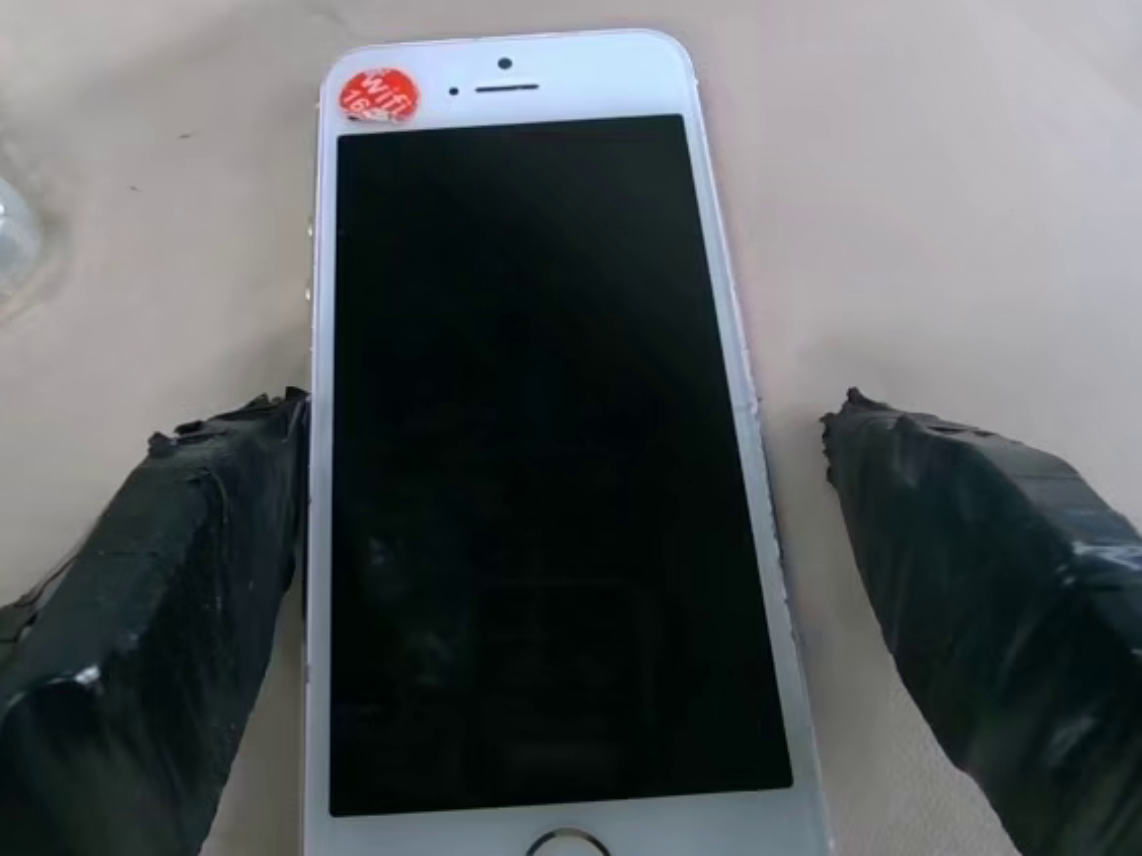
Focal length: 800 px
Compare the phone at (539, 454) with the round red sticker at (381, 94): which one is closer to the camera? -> The phone.
